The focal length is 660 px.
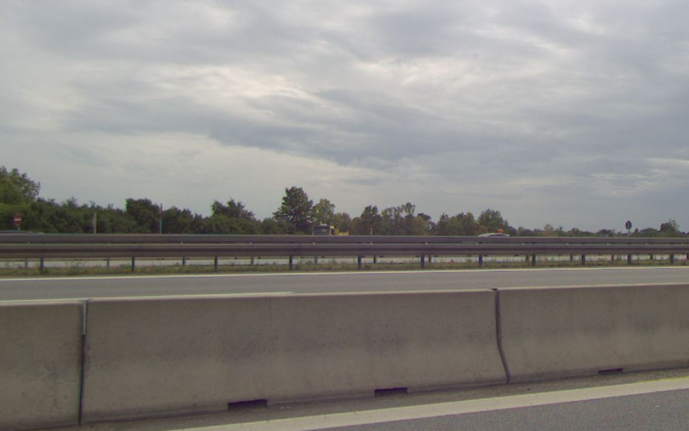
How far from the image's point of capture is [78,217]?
5383 centimetres

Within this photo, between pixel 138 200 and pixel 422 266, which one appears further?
pixel 138 200

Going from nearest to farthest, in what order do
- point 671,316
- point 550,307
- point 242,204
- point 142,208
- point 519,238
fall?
point 550,307 < point 671,316 < point 519,238 < point 142,208 < point 242,204

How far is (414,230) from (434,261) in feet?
8.21

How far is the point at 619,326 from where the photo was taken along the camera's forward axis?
21.3 ft

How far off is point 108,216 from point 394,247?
144ft

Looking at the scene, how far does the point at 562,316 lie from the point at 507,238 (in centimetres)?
1799

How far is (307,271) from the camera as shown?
16.4 metres

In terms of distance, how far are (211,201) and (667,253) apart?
60.5 meters

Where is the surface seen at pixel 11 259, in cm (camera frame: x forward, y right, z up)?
(1850, -875, -111)

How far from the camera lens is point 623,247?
71.3ft

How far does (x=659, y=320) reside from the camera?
21.9 ft

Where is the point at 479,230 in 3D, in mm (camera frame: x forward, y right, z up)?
(22959, 4796, -526)

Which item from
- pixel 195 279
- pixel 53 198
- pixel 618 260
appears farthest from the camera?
pixel 53 198

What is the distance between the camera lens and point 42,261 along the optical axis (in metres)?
19.7

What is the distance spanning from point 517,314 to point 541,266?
521 inches

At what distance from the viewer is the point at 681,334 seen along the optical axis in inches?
265

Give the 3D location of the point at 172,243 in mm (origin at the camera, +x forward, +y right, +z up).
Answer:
(17109, -4251, -679)

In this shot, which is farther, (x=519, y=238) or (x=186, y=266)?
(x=519, y=238)

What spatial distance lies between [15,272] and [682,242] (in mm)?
20802

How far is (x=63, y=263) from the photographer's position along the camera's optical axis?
1872 centimetres

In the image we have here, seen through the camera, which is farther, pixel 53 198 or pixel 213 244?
pixel 53 198

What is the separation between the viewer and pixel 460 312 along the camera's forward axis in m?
5.93
